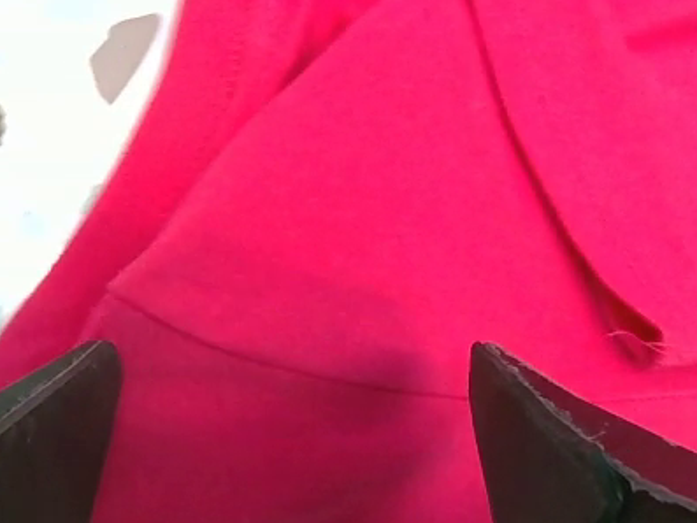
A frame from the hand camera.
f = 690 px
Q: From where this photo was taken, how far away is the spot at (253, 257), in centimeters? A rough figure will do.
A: 16 centimeters
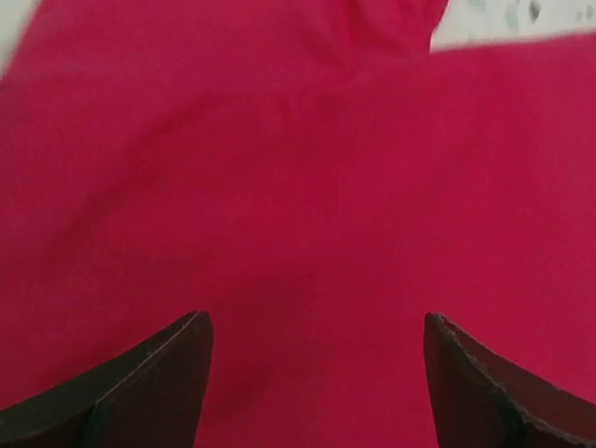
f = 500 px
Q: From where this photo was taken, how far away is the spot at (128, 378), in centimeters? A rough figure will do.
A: 10 centimeters
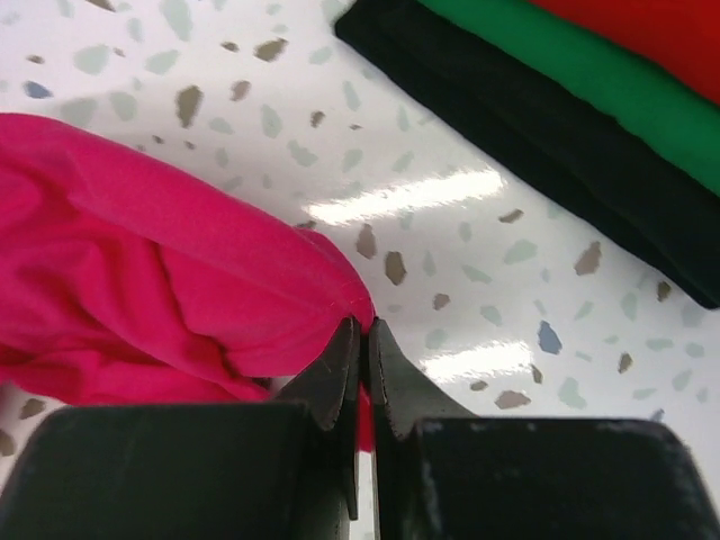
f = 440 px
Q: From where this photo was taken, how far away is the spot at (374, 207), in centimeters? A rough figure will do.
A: 26 centimeters
